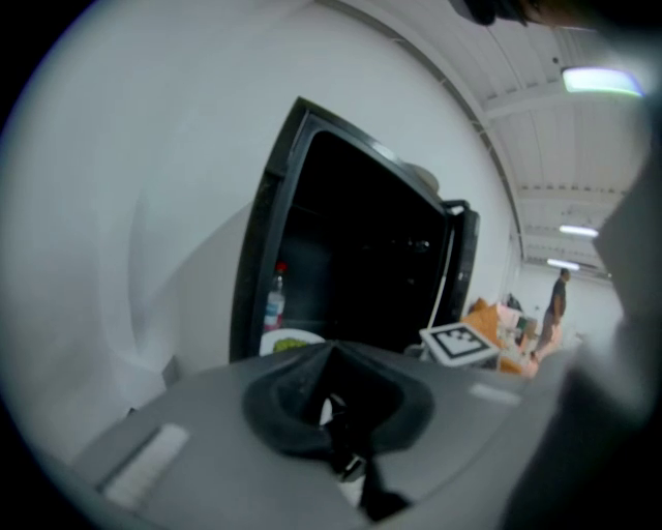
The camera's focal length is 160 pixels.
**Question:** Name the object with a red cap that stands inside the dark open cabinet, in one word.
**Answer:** Bottle

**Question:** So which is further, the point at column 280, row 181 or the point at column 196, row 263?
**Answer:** point at column 196, row 263

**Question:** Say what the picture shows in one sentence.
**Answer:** A wide-angle view over a gripper shows an open black cabinet with a bottle inside, in a white room with a person in the background.

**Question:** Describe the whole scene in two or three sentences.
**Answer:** A black, open-fronted cabinet stands against a white wall, with a red-capped bottle and a white item with green on it near its lower left. To the right are a black-and-white square marker and a cluttered area with orange and pink items, where a person stands in the background. The room has a white ceiling with bright lights, and grey and black gripper parts fill the foreground.

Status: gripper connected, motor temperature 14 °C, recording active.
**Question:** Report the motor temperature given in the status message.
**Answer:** 14 °C

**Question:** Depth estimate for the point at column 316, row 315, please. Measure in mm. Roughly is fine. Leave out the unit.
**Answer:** 527

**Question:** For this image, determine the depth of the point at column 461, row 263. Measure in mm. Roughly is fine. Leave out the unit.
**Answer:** 264

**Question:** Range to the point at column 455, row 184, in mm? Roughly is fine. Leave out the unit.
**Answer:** 881

